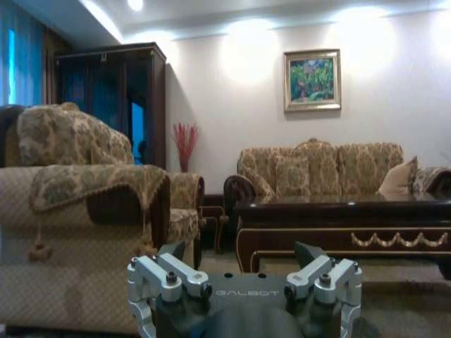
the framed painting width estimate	0.8 metres.
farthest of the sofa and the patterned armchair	The sofa.
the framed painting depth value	3.2 metres.
